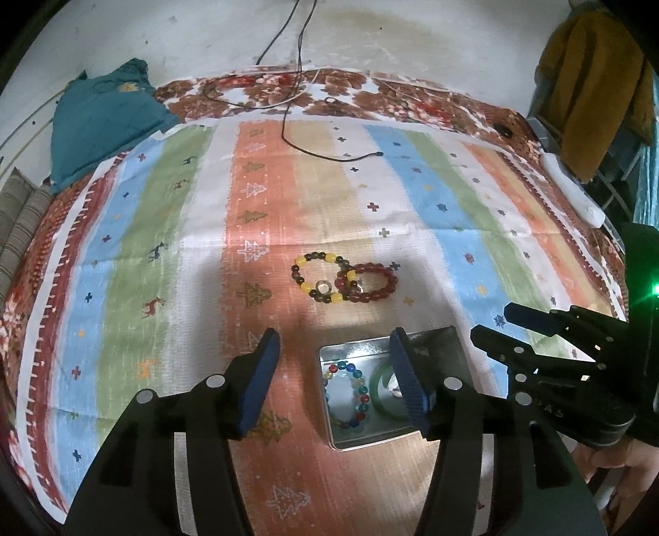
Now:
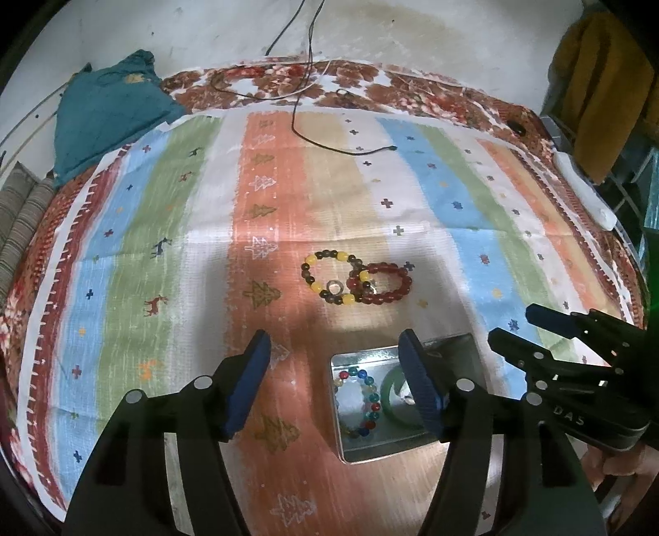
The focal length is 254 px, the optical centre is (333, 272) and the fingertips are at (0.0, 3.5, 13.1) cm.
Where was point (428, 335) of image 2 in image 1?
[414, 329]
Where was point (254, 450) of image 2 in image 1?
[249, 443]
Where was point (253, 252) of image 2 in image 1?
[246, 256]
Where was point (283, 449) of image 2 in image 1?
[276, 441]
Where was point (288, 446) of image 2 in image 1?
[281, 438]
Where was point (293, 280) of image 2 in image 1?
[283, 281]
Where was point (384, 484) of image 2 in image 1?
[376, 475]
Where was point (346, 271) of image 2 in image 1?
[334, 272]
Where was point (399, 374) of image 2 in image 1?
[387, 368]
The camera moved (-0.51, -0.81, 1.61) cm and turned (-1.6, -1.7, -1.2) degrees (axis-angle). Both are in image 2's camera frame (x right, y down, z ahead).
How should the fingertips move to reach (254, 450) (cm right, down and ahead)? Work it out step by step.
In image 1: (249, 443)
Lens distortion: too large to triangulate
Depth by eye ≈ 18.1 cm
Right of the camera ≈ -7.2 cm
Down from the camera ≈ 16.2 cm
Offset = (right, down, depth) - fingertips = (-7.2, 16.2, 18.1) - (0.0, 3.5, 13.1) = (-7.2, 12.7, 5.0) cm
Between the fingers? no
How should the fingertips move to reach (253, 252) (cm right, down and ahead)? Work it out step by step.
In image 1: (246, 256)
Lens distortion: small
Corrected for the turn = (246, 256) rotated by (1.6, 1.7, 1.2) degrees = (255, 247)
Parallax in y = 247 - 252 = -5 px, too small to triangulate
Depth by eye ≈ 30.1 cm
Right of the camera ≈ -9.8 cm
Down from the camera ≈ -2.4 cm
Offset = (right, down, depth) - fingertips = (-9.8, -2.4, 30.1) - (0.0, 3.5, 13.1) = (-9.8, -5.9, 17.0) cm
Between the fingers? no
